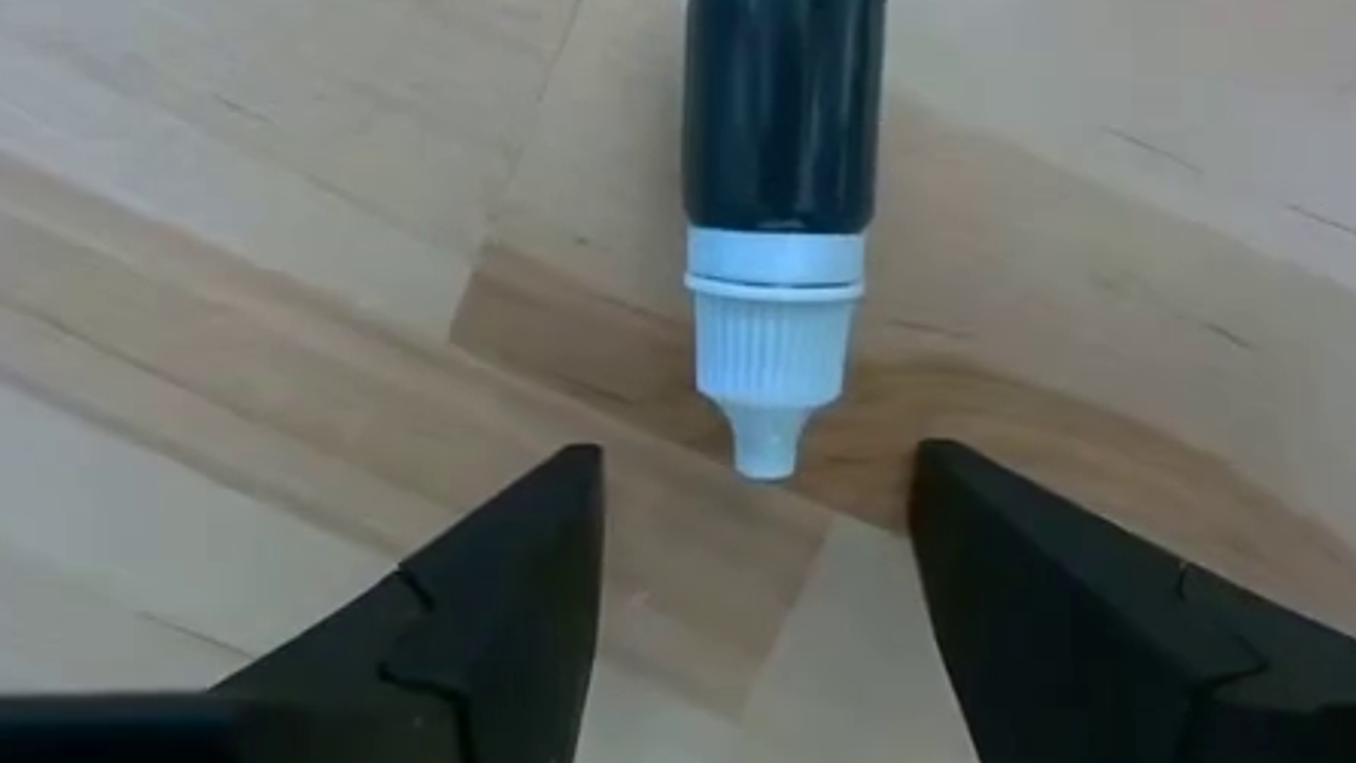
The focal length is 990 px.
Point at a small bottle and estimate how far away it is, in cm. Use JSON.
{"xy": [785, 16], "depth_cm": 8.3}
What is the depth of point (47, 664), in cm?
11.7
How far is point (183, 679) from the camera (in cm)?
11.6
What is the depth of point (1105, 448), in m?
0.105
